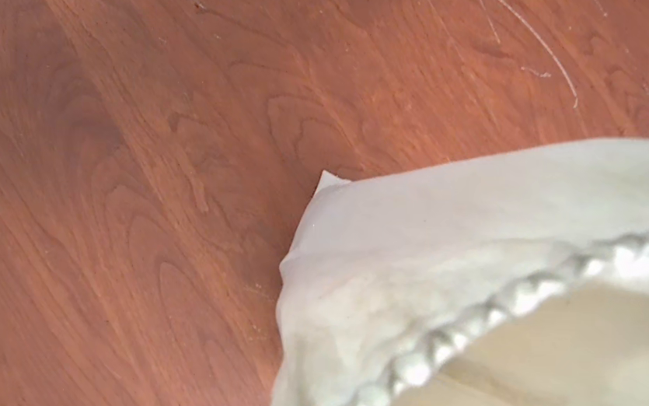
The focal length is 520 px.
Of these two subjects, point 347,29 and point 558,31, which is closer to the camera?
point 347,29

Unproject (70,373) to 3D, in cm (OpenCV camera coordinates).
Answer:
(-17.0, 10.5, 34.7)

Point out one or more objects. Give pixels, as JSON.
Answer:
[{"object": "soil bag", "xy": [569, 405]}]

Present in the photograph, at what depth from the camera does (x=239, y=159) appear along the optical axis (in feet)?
1.29

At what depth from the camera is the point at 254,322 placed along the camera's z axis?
1.222ft

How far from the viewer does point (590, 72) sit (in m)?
0.46

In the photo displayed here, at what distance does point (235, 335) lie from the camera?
1.208 feet

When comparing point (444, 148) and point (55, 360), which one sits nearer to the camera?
point (55, 360)

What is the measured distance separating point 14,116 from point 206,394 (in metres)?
0.23

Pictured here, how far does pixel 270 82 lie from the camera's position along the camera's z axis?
409 millimetres

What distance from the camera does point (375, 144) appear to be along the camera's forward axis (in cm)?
41.3

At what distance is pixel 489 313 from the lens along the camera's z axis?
3.86 inches

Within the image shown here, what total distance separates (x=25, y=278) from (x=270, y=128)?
199mm

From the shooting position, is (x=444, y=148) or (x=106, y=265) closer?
(x=106, y=265)

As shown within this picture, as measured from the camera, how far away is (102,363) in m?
0.35

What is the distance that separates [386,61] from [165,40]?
180mm

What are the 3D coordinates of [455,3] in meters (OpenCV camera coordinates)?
(0.112, -0.162, 0.449)

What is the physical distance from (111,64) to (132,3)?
5.2 centimetres
